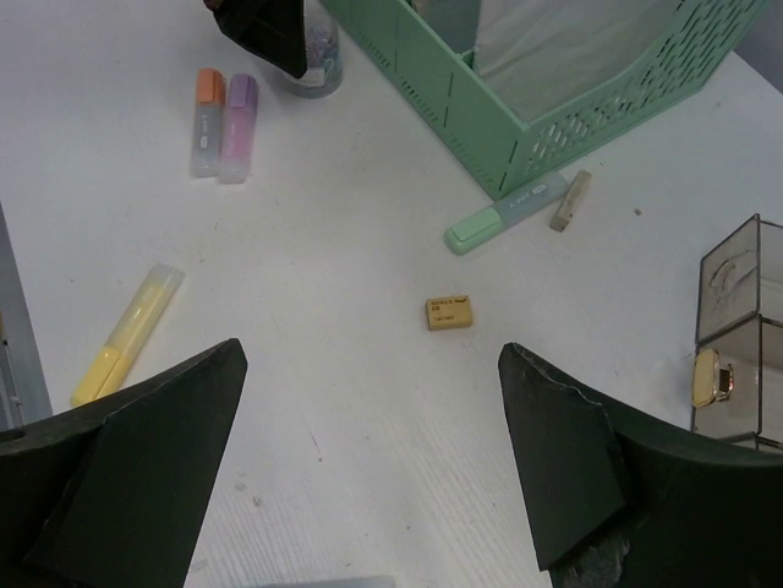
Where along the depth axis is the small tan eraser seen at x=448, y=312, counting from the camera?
35.7 cm, roughly.

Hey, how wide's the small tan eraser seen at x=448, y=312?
Around 3.4 cm, I'd say.

